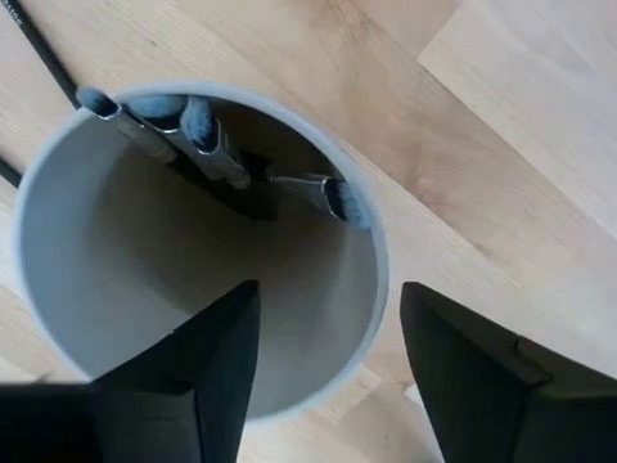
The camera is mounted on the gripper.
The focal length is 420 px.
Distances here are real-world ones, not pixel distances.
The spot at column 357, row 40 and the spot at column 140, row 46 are 0.10 meters apart.
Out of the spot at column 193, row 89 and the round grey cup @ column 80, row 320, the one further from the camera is the round grey cup @ column 80, row 320.
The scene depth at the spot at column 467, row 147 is 0.20 meters.
